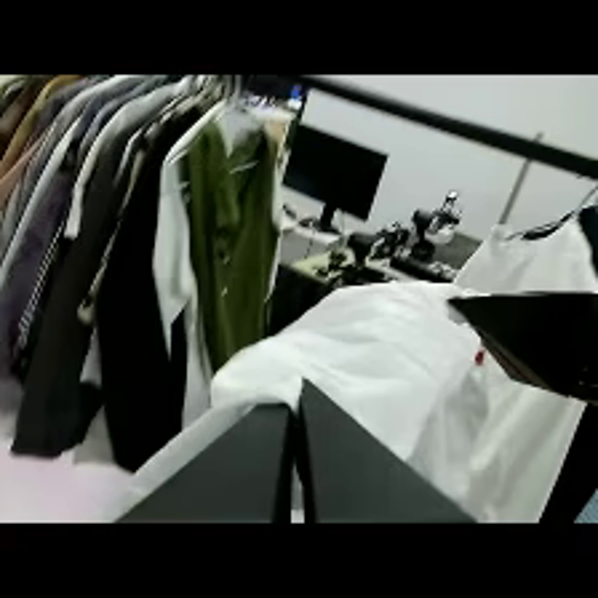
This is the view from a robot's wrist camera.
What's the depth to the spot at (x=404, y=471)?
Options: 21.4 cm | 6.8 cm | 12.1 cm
12.1 cm
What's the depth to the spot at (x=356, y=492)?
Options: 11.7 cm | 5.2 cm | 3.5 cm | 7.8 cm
11.7 cm
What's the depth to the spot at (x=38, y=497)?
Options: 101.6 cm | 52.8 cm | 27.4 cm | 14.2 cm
101.6 cm
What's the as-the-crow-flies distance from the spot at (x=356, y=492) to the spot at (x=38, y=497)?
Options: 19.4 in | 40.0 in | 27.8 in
40.0 in
